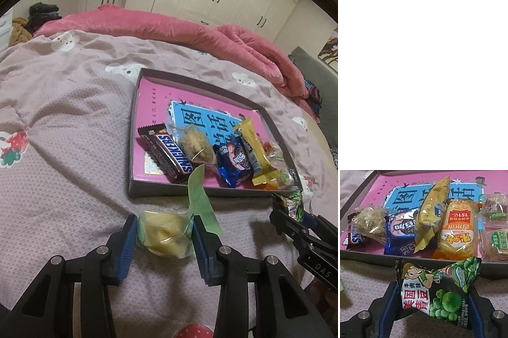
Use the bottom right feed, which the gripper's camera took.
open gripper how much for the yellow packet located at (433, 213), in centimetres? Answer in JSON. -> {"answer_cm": 2.5}
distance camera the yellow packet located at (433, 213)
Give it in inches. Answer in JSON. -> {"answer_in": 6.2}
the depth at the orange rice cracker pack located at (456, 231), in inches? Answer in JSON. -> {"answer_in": 6.4}
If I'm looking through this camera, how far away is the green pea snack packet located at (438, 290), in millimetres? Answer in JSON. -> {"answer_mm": 98}
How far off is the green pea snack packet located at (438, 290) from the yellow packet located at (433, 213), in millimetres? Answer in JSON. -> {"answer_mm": 85}
